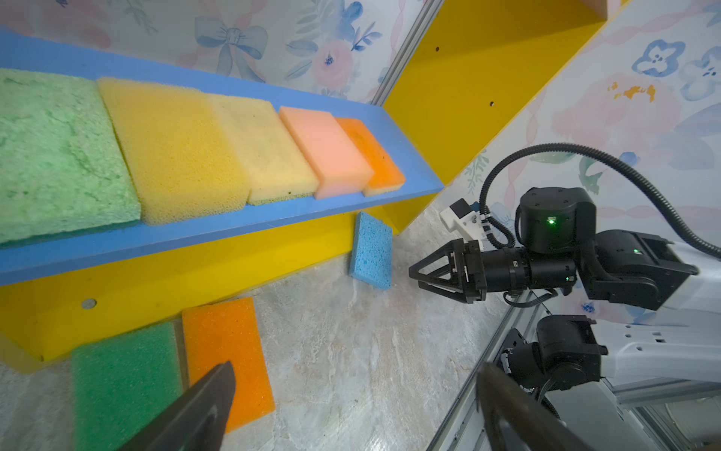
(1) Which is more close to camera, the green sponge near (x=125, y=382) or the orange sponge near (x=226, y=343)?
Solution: the green sponge
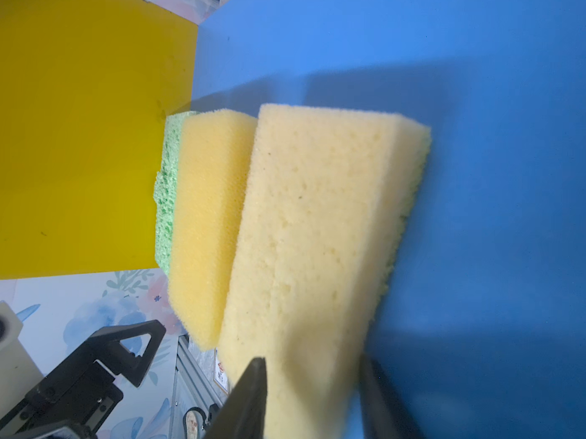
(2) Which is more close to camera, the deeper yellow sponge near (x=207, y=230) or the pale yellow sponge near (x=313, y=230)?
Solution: the pale yellow sponge
